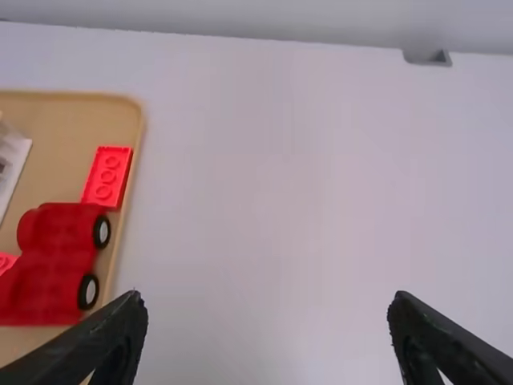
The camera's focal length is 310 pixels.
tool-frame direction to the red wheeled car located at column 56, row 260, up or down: down
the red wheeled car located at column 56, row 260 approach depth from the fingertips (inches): 5
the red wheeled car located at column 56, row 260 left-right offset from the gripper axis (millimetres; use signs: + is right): -155
